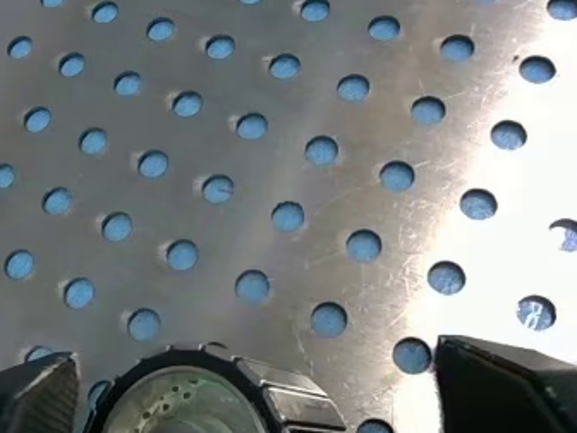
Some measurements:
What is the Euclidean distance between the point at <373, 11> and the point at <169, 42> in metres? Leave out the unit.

0.04

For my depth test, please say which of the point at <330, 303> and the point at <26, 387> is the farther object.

point at <330, 303>

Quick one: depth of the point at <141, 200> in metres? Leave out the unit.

0.13

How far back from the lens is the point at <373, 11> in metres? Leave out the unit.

0.14

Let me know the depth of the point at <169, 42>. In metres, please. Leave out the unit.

0.15

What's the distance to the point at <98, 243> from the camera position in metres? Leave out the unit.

0.13

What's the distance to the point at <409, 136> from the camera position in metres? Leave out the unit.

0.13

